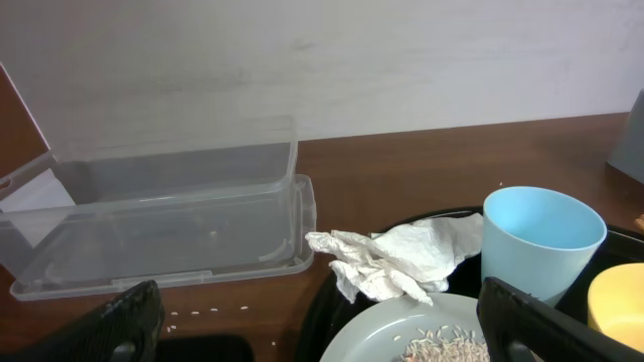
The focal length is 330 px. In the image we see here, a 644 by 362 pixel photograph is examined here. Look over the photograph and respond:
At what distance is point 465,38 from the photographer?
53.6 cm

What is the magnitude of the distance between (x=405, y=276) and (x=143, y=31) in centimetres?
54.2

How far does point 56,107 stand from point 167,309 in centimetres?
49.9

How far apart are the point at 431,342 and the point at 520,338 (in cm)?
19.2

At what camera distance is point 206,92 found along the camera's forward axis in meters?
0.572

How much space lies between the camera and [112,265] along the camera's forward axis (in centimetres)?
34.5

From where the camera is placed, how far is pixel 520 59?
554 millimetres

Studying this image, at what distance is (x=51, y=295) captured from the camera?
334 mm

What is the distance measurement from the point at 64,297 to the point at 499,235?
41.5cm

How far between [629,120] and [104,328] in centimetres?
58.0

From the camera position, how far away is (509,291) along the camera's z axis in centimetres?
8.2

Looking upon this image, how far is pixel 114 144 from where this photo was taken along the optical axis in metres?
0.618

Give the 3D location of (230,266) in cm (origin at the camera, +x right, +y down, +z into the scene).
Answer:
(-9.5, 8.9, 34.0)

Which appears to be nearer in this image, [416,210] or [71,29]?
[416,210]

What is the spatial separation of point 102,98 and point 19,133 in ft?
0.498

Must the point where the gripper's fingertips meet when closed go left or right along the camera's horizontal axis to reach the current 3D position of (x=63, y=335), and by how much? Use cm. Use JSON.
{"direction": "left", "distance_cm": 4.9}

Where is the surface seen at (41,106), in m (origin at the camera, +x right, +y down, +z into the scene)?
(-0.503, -0.136, 0.579)

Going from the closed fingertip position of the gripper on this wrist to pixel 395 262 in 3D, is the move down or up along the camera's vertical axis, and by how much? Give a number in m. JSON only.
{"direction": "down", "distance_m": 0.037}

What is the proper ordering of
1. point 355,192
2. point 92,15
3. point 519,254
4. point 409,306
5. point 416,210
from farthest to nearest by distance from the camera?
1. point 92,15
2. point 355,192
3. point 416,210
4. point 409,306
5. point 519,254

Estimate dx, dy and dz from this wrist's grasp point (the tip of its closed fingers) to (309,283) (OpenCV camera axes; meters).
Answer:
(-0.012, 0.066, 0.226)

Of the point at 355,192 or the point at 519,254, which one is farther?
the point at 355,192

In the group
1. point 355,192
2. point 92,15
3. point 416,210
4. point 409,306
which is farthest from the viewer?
point 92,15

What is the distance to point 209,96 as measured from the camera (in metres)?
0.576

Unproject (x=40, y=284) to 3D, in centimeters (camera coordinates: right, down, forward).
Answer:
(-30.0, 10.9, 34.4)

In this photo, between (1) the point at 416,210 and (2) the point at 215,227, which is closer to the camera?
(2) the point at 215,227

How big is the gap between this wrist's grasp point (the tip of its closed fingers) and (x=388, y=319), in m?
0.189

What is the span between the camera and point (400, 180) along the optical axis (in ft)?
1.539
